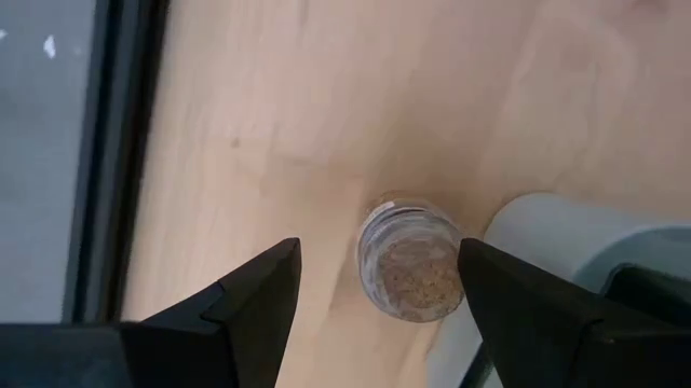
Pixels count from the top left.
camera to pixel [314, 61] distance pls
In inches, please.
Looks like 6.1 in.
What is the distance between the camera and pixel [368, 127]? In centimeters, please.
About 15.7 cm.
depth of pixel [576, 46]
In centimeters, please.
Approximately 14.1 cm.
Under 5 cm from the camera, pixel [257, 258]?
No
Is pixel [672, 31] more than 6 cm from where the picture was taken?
Yes
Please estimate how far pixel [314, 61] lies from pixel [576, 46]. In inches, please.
Somewhere around 4.3 in.
